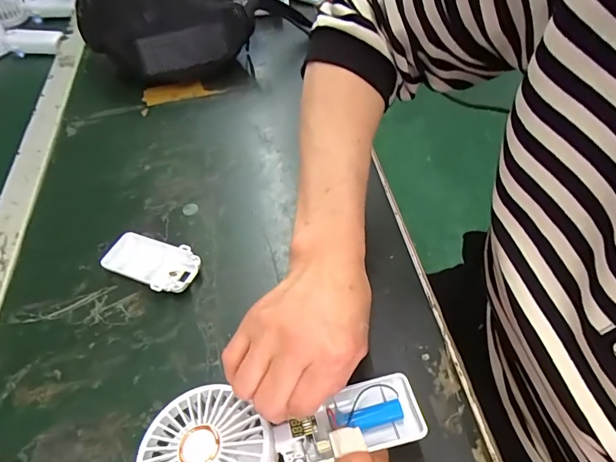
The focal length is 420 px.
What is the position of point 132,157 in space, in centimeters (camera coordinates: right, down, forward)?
(-22.2, -9.2, 53.0)

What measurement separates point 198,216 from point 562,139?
341mm

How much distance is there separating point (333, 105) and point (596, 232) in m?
0.18

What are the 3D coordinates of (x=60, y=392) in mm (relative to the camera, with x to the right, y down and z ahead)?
(-203, 132, 328)

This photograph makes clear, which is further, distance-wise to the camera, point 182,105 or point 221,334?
point 182,105

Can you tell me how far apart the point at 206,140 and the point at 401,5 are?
323 mm

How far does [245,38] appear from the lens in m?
0.63

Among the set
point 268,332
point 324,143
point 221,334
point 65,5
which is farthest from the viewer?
point 65,5

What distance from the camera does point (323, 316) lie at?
240 millimetres

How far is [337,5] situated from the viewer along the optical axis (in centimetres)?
30.8

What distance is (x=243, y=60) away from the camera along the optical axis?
656 millimetres

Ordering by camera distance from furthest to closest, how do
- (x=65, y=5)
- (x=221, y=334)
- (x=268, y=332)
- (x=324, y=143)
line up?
(x=65, y=5) → (x=221, y=334) → (x=324, y=143) → (x=268, y=332)

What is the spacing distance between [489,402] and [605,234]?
225 mm

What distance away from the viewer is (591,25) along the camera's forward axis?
0.662ft

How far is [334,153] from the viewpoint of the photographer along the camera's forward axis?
0.29 meters

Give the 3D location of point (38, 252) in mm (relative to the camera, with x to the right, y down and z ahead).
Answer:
(-281, 23, 427)

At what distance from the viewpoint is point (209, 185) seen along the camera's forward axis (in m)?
0.49

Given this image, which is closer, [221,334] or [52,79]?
[221,334]

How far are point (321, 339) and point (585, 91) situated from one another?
0.587 ft

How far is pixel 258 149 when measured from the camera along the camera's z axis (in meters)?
0.52

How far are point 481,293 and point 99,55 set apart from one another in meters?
0.66

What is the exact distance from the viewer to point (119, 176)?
508 mm

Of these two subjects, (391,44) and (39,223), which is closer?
(391,44)
